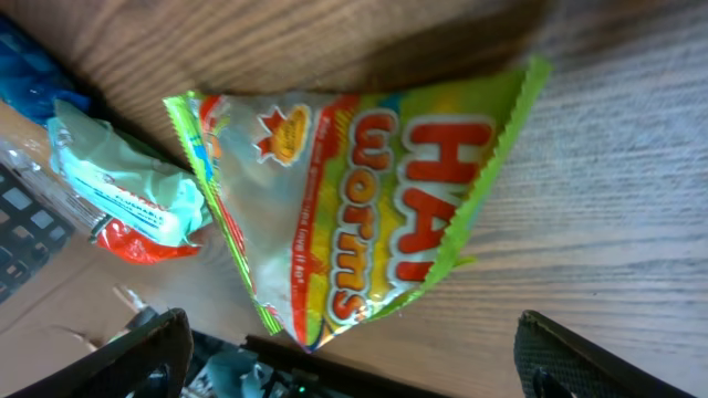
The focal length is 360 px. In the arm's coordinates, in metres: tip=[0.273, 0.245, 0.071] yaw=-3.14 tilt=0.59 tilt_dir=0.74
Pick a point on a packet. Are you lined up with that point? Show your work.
Packet: pixel (345, 177)
Where the gripper would land: (381, 269)
Offset right in the picture ≈ -0.022 m
Offset up in the picture ≈ 0.012 m
Picture right, in the arm's axes = (cos(yaw), sin(yaw)) = (cos(-3.14), sin(-3.14)) = (-1.000, -0.002)
Picture up, in the arm's axes = (-sin(yaw), cos(yaw)) = (0.002, -1.000)
Move = offset right · picture right + offset up · picture up = -0.022 · (-1.000, -0.002) + 0.012 · (0.002, -1.000) = (0.022, -0.012) m
Goal = tip + move = (0.273, 0.245) + (0.022, -0.012) = (0.295, 0.233) m
Length of the move = √(0.022² + (-0.012)²) = 0.025 m
Lined up (within 0.02 m)? 0.025 ≥ 0.02, so no
